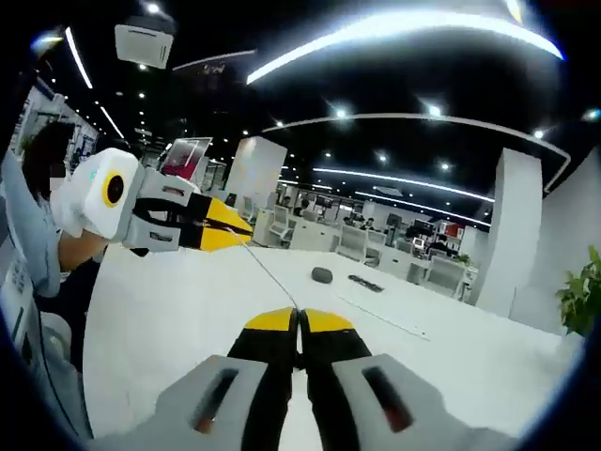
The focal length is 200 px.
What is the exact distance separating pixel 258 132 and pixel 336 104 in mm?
2680

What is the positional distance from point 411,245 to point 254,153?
14.069ft

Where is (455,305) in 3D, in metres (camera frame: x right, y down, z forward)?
(0.712, 0.373, 0.635)

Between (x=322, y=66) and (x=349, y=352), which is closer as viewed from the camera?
(x=349, y=352)

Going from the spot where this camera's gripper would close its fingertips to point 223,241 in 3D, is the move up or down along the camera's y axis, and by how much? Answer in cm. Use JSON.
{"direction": "up", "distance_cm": 3.9}

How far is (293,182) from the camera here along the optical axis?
18.407ft

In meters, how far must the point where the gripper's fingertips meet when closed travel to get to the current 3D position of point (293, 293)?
0.38

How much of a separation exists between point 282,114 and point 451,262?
3.98 meters

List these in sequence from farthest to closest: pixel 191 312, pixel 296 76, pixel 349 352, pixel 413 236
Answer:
pixel 413 236 > pixel 296 76 > pixel 191 312 > pixel 349 352

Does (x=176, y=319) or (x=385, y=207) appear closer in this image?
(x=176, y=319)

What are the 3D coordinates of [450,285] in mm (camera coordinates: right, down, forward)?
(1609, 654, 1590)

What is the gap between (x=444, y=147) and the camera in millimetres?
2729

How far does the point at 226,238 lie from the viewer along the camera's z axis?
0.589ft

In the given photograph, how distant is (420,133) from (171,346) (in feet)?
12.77

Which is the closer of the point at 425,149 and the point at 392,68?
the point at 392,68

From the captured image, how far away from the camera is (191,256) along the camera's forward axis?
50.8 centimetres

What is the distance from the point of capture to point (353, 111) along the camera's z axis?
9.563ft

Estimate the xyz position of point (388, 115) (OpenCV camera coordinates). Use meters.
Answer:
(1.321, -1.613, 2.415)

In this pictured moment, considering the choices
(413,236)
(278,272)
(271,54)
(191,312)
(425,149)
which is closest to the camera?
(191,312)

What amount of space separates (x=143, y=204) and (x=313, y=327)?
19.6 cm

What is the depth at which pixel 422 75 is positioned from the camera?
152.5cm

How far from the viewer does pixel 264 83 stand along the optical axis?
275.6cm

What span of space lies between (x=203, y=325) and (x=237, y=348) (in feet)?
0.80

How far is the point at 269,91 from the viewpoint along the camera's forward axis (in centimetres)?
300.7

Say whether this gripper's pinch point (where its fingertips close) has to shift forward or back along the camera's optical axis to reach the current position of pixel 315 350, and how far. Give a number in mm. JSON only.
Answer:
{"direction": "back", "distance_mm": 58}

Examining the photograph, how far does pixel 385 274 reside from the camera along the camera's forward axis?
3.238ft

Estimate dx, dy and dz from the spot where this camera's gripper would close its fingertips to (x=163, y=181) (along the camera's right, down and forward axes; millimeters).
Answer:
(-149, -98, 38)
